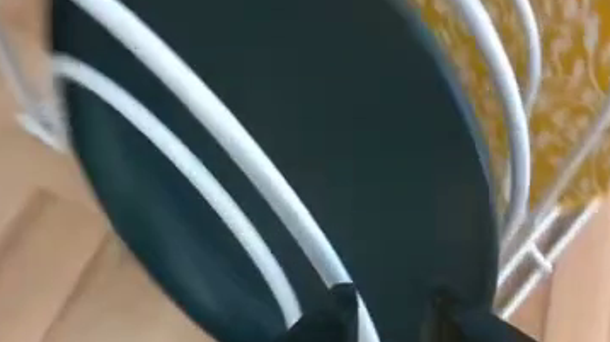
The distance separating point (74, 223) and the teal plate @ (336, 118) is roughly 18.0 centimetres.
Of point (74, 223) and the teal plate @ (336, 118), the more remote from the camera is point (74, 223).
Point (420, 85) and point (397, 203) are 3.6 centimetres apart.
